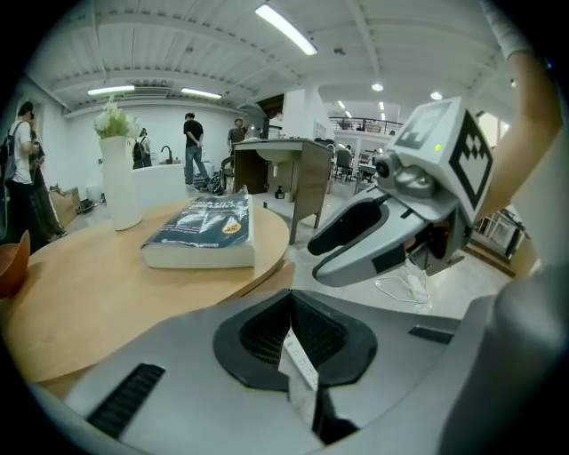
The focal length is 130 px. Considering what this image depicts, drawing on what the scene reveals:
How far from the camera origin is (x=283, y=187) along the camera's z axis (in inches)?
54.80

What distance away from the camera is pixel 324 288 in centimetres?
69.8

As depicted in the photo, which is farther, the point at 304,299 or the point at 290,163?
the point at 290,163

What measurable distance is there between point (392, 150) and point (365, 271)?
4.51 inches

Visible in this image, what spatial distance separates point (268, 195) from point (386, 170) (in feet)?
4.750

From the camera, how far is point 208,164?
373.2 centimetres

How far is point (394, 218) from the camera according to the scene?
0.301 ft

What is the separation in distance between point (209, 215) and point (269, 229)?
13.5 cm

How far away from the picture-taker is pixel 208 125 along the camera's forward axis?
3407 mm

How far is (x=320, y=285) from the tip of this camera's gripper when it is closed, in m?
0.692

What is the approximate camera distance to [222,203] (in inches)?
12.69

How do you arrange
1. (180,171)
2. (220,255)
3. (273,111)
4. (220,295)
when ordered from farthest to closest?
(273,111)
(180,171)
(220,255)
(220,295)

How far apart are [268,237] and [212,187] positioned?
219.8 cm

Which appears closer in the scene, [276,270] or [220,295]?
[220,295]

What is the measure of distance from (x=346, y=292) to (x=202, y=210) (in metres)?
0.775

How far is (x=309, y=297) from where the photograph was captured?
0.094m

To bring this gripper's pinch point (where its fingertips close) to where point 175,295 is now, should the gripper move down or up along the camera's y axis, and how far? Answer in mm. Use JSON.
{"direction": "down", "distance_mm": 36}

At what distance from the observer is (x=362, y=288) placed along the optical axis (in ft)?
2.295

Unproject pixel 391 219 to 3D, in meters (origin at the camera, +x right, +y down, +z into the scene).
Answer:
(0.084, -0.004, 0.093)

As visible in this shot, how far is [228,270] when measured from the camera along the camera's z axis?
18.5cm

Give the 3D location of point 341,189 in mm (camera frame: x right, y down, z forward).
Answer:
(1233, -815, 2894)

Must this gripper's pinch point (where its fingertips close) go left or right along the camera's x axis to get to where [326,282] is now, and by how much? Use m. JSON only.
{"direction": "right", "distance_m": 0.029}

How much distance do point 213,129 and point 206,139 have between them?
0.450 meters

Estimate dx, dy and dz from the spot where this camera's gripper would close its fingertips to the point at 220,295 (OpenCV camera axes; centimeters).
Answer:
(-9.1, 3.4, 3.7)

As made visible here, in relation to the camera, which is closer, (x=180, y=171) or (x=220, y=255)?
(x=220, y=255)

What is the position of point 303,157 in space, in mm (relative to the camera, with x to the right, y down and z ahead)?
(95, -406, 753)

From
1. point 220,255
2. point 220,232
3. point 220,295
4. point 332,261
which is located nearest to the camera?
point 332,261
